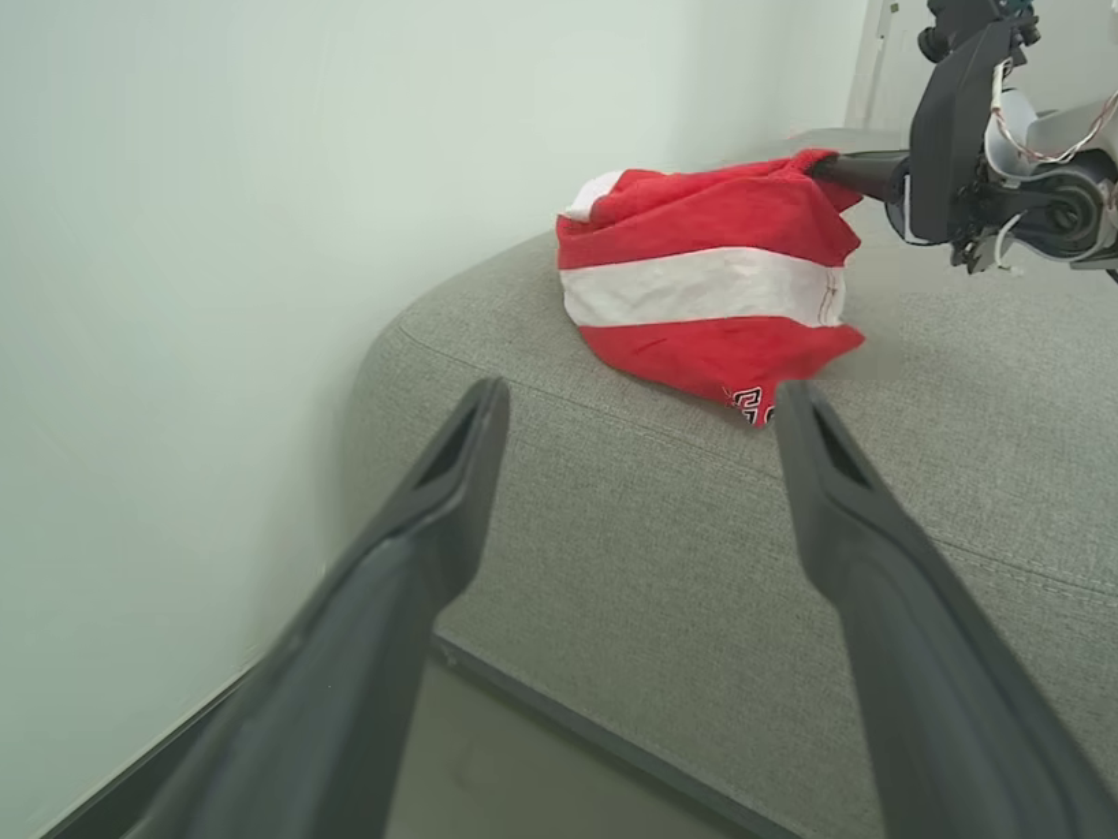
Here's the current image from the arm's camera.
(1) Find the true width of the clothing. Answer in centimeters.
Solution: Roughly 16.2 cm
(2) Along the viewing direction, how far away is the grey seat, in centimeters?
Solution: Roughly 33.1 cm
(3) If you measured straight from the clothing to the grey seat with a ruler, what would you get, in centimeters?
Solution: Roughly 17.8 cm
